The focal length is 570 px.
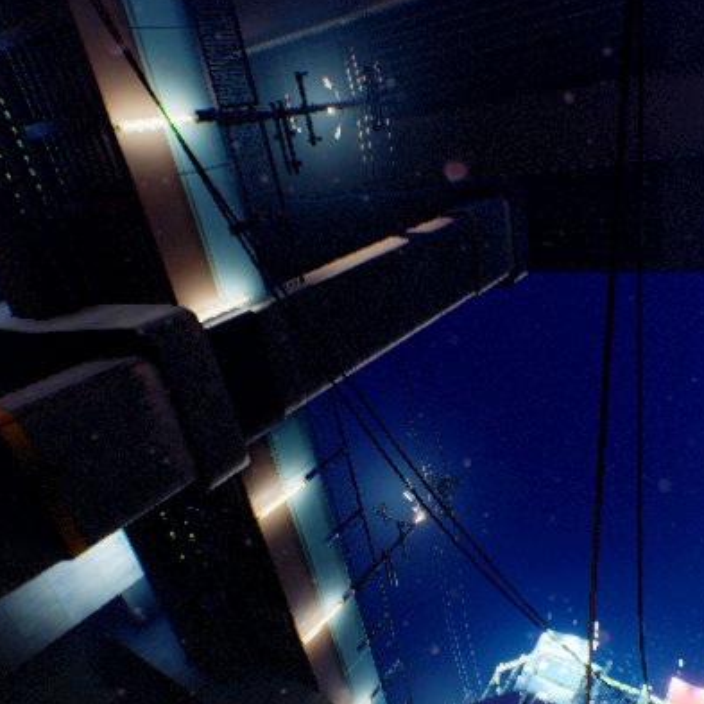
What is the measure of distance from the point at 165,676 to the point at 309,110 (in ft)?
66.3

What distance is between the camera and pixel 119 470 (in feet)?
40.7

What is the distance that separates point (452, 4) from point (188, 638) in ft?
85.1

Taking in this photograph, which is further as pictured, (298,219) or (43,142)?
(298,219)

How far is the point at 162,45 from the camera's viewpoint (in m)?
13.5

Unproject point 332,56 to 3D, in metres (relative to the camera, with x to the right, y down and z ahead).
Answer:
(-0.64, -13.36, 28.59)

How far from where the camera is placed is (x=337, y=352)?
1717 centimetres

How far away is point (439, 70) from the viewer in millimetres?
25379

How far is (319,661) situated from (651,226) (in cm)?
2029

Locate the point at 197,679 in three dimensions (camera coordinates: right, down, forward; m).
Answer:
(-5.54, 12.07, 20.37)

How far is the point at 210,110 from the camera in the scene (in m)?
14.4

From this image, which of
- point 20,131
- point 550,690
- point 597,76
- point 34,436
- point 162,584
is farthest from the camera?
point 550,690

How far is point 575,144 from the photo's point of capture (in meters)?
21.1

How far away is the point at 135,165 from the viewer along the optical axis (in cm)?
1324

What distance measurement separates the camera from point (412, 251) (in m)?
19.6

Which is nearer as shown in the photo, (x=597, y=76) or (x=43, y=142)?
(x=43, y=142)

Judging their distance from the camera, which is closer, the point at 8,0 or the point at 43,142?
the point at 8,0

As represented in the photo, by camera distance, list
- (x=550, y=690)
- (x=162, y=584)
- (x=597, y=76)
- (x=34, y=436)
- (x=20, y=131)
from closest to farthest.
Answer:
(x=34, y=436) < (x=20, y=131) < (x=162, y=584) < (x=597, y=76) < (x=550, y=690)

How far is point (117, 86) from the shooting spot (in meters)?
12.9

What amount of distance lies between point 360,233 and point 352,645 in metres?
18.1

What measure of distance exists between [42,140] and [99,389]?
6852mm

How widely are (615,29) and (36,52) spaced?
17821 millimetres

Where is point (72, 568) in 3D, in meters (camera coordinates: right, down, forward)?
(-10.09, 8.10, 21.44)
